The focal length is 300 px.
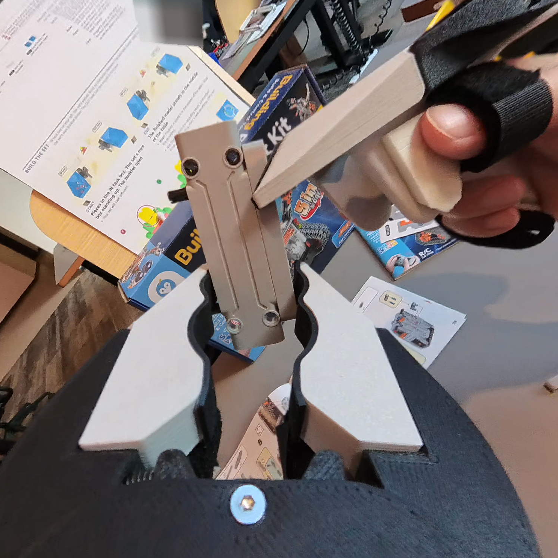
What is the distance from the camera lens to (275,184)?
0.107m

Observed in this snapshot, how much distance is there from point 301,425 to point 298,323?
1.65 inches

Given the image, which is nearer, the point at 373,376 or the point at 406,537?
the point at 406,537

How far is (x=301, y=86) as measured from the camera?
34.7 cm

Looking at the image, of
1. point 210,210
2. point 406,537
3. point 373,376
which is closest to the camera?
point 406,537

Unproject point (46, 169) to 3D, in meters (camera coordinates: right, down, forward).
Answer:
(-0.291, -0.136, 0.362)

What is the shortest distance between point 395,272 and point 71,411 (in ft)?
1.278

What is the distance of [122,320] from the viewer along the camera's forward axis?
99.23 inches

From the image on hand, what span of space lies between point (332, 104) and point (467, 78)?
45mm

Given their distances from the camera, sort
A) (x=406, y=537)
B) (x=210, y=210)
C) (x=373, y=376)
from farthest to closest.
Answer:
1. (x=210, y=210)
2. (x=373, y=376)
3. (x=406, y=537)

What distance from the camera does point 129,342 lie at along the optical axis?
8.5cm

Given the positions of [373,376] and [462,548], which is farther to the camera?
[373,376]

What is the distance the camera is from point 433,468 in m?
0.059

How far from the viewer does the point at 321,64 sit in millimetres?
2671

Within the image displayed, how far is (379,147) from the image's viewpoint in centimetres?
11.5

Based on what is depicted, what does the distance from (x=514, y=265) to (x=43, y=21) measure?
0.636 m

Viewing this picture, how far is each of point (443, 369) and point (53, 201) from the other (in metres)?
0.489

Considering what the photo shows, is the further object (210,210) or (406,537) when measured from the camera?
(210,210)

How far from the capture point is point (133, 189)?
0.406 meters

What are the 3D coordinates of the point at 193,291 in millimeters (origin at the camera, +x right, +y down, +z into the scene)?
(-32, 5, 109)

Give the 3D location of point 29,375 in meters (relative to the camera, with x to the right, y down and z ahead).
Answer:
(-2.918, 1.120, 3.265)

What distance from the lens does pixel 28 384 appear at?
10.295 ft

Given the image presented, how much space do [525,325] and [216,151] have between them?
0.326 meters
